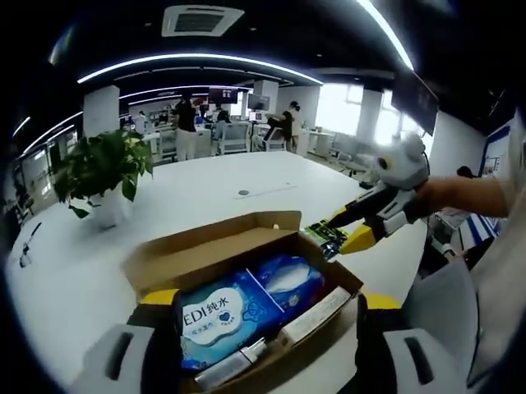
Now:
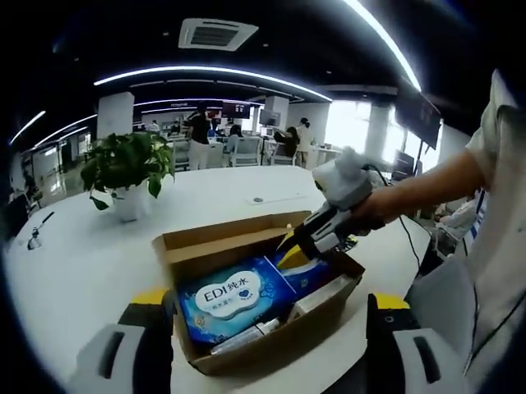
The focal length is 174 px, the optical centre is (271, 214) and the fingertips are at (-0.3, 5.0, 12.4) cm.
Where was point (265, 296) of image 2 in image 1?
[248, 319]
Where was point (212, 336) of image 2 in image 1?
[195, 362]
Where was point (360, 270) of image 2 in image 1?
[357, 284]
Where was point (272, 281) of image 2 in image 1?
[256, 301]
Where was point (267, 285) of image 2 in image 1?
[251, 305]
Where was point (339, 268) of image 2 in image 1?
[333, 282]
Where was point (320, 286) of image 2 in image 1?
[311, 304]
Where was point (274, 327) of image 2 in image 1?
[260, 352]
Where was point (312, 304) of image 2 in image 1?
[303, 330]
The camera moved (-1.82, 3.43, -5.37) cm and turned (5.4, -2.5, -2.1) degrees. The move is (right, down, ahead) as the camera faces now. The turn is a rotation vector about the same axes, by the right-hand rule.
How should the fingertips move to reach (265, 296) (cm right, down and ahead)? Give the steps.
Same point in image 1: (248, 319)
Lens distortion: too large to triangulate
Estimated depth ≈ 24.1 cm
Right of the camera ≈ -0.9 cm
Down from the camera ≈ 12.4 cm
Offset = (right, down, depth) - fingertips = (-0.9, 12.4, 24.1) - (-0.3, 5.0, 12.4) = (-0.6, 7.4, 11.7) cm
Would the fingertips close on that exact spot? no
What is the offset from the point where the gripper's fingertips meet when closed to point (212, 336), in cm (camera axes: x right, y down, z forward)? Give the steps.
Same point in image 1: (195, 362)
Lens distortion: too large to triangulate
Estimated depth ≈ 18.5 cm
Right of the camera ≈ -8.1 cm
Down from the camera ≈ 16.7 cm
Offset = (right, down, depth) - fingertips = (-8.1, 16.7, 18.5) - (-0.3, 5.0, 12.4) = (-7.8, 11.7, 6.1) cm
Would the fingertips close on that exact spot? no
